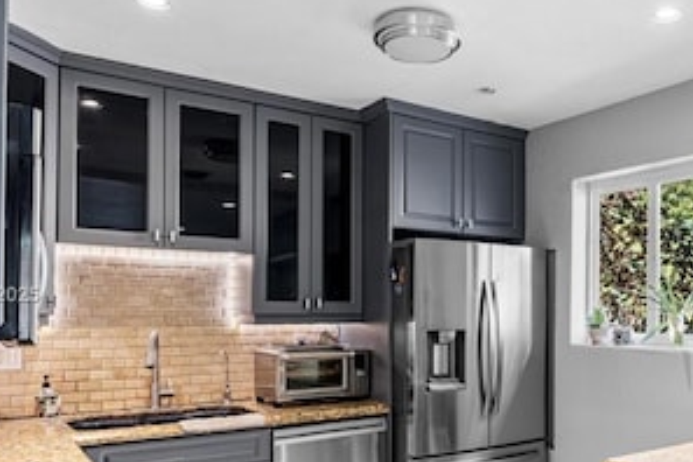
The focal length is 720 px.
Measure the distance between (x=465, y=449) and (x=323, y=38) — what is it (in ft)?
6.77

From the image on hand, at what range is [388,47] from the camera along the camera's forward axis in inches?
108

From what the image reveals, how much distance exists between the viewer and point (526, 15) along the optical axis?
2592mm

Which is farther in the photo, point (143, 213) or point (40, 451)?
point (143, 213)

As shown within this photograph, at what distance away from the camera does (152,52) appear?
3295 mm

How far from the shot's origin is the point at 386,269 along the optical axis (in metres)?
3.73

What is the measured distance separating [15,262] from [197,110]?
2.40 meters

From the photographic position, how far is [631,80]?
125 inches

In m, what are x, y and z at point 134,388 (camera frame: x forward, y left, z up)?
(3.70, 1.00, -0.78)

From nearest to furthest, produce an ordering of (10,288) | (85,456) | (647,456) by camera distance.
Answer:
(10,288) → (647,456) → (85,456)

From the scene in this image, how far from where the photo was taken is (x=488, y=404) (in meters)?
3.60

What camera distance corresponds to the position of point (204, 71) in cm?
351

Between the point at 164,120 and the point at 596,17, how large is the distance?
202 cm

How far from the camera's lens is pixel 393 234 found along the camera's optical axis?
3728 mm

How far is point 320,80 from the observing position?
351cm

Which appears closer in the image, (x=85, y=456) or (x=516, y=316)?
(x=85, y=456)

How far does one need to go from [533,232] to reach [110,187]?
2177 mm

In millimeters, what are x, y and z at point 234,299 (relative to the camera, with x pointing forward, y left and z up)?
(3948, 561, -375)

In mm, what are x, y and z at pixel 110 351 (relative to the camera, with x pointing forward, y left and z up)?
(3690, 1095, -592)

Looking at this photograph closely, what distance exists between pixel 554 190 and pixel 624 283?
68cm

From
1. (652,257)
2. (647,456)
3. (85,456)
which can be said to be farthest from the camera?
(652,257)

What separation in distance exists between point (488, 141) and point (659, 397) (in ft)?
5.62
